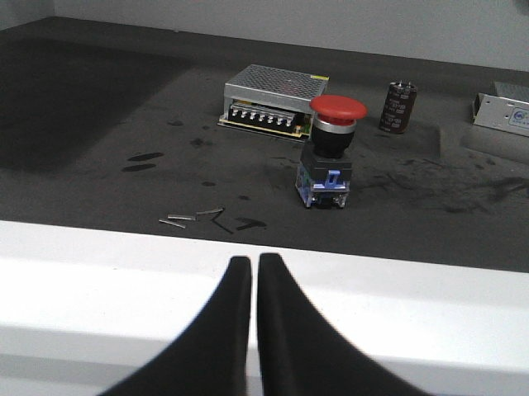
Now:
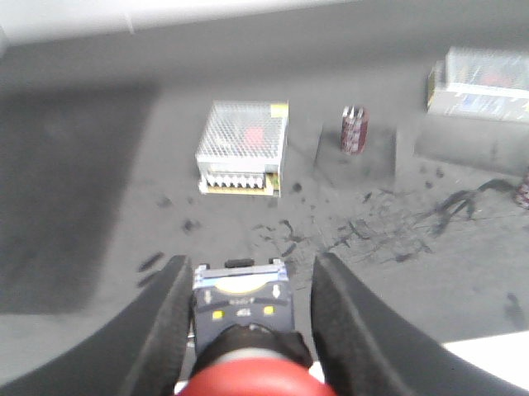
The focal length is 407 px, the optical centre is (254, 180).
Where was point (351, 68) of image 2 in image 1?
hidden
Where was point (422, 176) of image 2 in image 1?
[472, 160]
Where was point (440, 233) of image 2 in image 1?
[497, 201]
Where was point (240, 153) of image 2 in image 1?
[274, 90]
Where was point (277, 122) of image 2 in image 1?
[317, 82]
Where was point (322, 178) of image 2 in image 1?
[357, 141]
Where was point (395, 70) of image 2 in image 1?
[436, 95]
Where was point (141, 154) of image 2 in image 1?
[160, 92]
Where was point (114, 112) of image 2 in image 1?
[141, 65]
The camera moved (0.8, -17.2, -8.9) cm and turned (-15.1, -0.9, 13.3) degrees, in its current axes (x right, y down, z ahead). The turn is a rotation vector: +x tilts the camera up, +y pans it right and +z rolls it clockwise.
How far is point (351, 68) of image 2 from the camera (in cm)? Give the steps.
Same point in image 1: hidden, so can't triangulate
Estimated depth ≈ 66.3 cm
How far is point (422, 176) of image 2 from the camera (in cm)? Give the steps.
Same point in image 1: (472, 160)
Lens distortion: small
Without the rotation = (472, 160) rotated by (15.1, 0.9, -13.3) degrees = (471, -7)
Shift in y = -7 − 176 = -183 px
Pixels from centre = -7 − 180 = -187 px
Depth = (focal length × move down − pixels from centre × move ahead) ÷ shift = (407 × (-17.2) − (-187) × (-8.9)) ÷ (-183) = (-7000.4 − 1664.3) ÷ (-183) = -8664.7 ÷ (-183) = 47.3 cm
